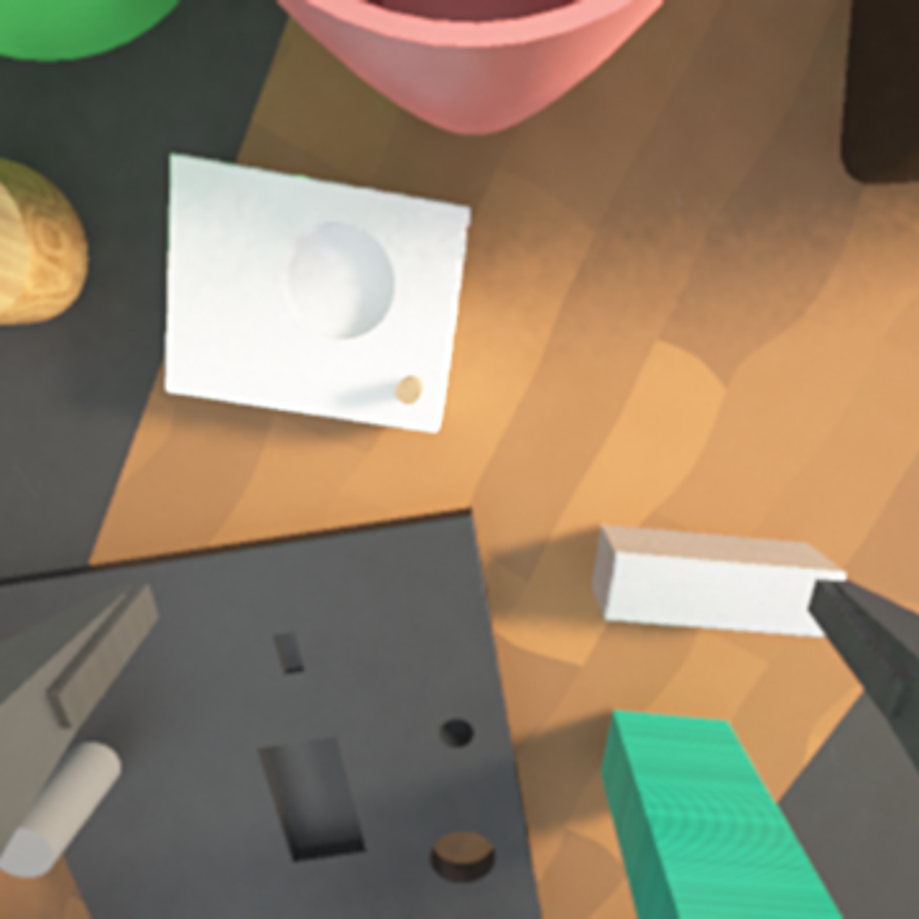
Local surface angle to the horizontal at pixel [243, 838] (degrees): 0
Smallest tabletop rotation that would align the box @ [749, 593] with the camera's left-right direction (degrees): 5
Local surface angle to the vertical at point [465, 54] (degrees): 2
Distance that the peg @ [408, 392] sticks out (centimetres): 1.1
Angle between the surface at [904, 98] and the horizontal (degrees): 90
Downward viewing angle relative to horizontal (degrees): 74
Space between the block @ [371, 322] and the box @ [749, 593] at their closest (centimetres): 7.3
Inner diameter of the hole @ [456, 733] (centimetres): 1.4
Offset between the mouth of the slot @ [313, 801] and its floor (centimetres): 0.7
